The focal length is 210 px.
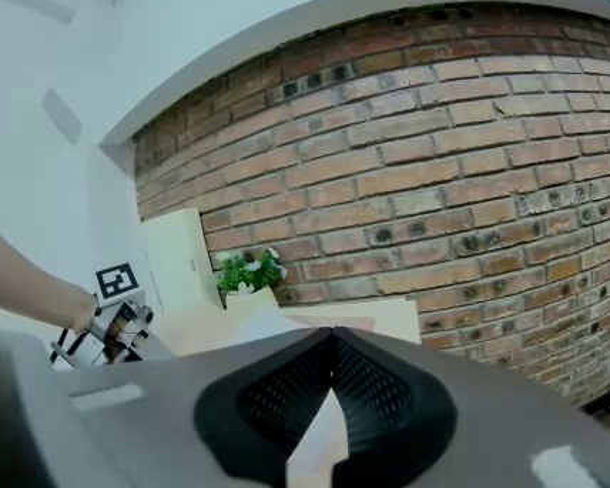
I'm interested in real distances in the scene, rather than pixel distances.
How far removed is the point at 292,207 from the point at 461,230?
40.2 cm

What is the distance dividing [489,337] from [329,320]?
1.424ft

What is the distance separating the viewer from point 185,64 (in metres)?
0.414

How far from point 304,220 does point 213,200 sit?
298mm

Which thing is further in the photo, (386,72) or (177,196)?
(177,196)

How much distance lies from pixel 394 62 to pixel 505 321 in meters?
0.701

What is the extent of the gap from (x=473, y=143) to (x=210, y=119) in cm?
72.6

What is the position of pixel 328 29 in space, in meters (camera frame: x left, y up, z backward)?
(-0.044, 0.566, -0.410)

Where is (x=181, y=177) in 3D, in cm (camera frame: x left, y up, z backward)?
(41.4, 21.0, -65.9)

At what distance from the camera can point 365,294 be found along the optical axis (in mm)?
507

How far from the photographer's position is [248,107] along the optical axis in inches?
20.93

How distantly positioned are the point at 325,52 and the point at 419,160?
14.73 inches

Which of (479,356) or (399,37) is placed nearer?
(399,37)

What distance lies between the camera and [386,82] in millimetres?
397

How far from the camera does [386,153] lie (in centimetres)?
43.1

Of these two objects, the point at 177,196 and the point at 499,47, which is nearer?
the point at 499,47

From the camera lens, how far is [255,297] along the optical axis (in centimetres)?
51.5

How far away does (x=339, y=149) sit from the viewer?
46.8 centimetres

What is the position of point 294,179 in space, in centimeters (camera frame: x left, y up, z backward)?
(2.9, 16.0, -52.0)

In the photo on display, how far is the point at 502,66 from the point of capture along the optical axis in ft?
0.923

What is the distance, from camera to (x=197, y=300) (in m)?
0.622
